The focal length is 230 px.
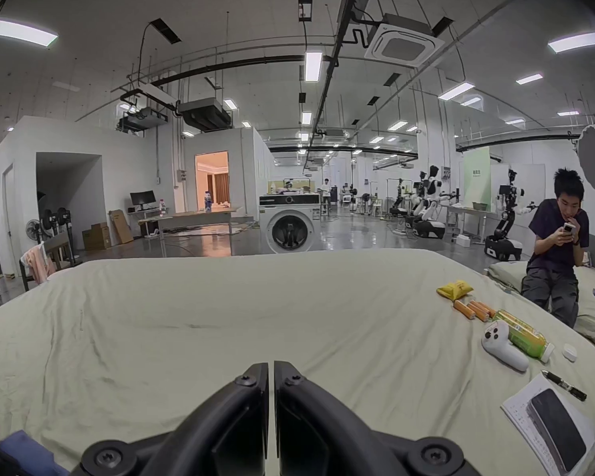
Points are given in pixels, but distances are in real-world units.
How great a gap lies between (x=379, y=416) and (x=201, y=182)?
7.800m

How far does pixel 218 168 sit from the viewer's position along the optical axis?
7.065 meters

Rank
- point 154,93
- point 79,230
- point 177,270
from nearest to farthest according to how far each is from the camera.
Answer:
point 177,270
point 154,93
point 79,230

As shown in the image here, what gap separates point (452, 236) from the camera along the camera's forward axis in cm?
446.9

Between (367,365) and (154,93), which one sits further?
(154,93)

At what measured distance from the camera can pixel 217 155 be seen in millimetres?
6771

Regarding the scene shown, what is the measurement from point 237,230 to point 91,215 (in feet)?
12.688

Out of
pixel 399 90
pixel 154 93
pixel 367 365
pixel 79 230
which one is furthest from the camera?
pixel 399 90

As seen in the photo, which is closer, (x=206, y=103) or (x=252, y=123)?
(x=206, y=103)

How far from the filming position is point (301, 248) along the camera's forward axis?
7.368 ft

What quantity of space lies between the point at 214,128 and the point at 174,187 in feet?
7.145

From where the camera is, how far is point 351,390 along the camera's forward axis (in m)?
0.282

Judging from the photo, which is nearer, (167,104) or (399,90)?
(167,104)

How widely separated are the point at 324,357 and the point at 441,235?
4951mm

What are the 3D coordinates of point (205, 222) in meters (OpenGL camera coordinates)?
(-0.851, 0.160, -1.999)

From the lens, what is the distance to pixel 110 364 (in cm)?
27.7

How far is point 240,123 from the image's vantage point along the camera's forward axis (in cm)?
821.5

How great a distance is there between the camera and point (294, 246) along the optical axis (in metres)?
2.298

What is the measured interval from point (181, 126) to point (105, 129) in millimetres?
2617

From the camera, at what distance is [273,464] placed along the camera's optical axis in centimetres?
16.7

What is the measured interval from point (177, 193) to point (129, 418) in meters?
7.066

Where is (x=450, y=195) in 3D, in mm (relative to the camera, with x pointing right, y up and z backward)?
(3294, 996, -4213)

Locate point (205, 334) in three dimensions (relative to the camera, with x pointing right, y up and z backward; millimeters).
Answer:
(-189, -196, -414)
